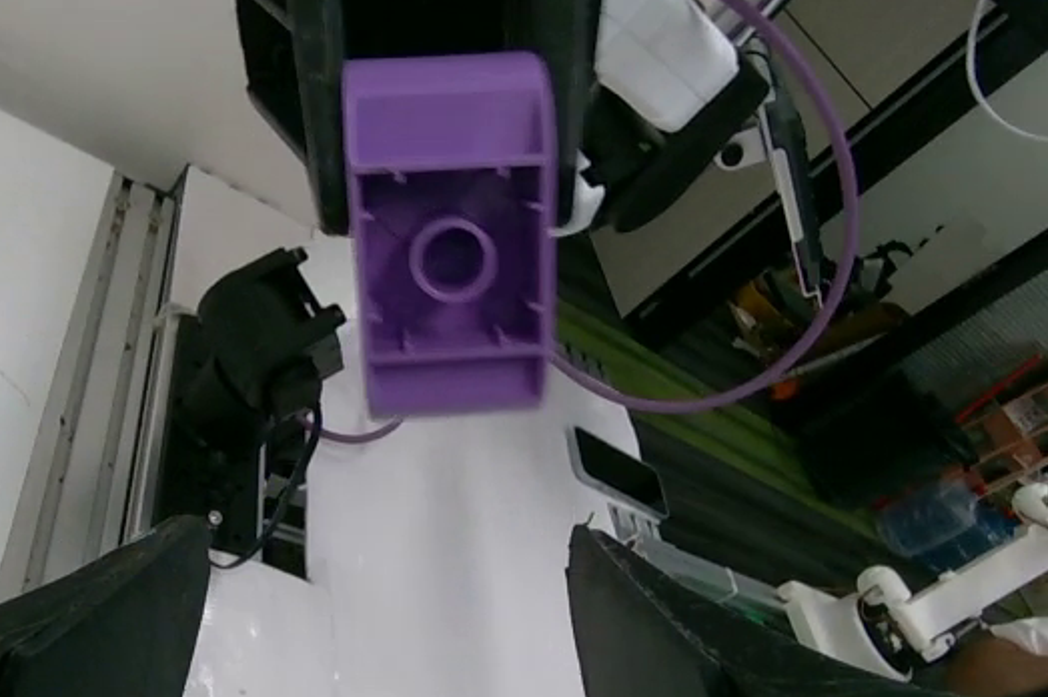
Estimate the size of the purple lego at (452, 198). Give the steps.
Actual size ≈ 5.9 cm
Edge pixels: (446, 56), (462, 410)
Apparent size = √((462 - 446)² + (410 - 56)²) = 354 px
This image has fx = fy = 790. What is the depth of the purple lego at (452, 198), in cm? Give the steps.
Distance = focal length × actual size / apparent size = 790 × 5.9 / 354 = 13.2 cm
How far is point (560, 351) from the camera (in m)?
1.004
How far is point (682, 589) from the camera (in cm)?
10.9
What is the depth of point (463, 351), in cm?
13.3
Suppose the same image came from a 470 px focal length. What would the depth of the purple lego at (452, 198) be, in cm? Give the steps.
Distance = focal length × actual size / apparent size = 470 × 5.9 / 354 = 7.8 cm
